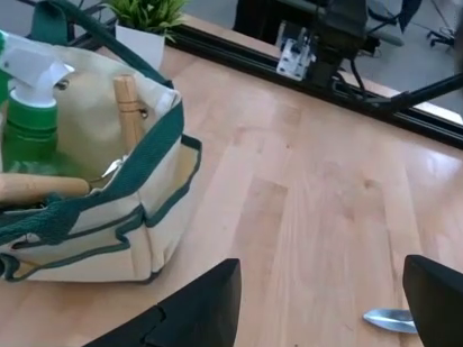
If every pixel's x were replaced by width minus x, which side would the green spray bottle at (17, 63) land on, right or left?
A: right
B: left
A

Relative to the green spray bottle at (17, 63), is steering to the right a move toward or away from it?
A: toward
B: away from
B

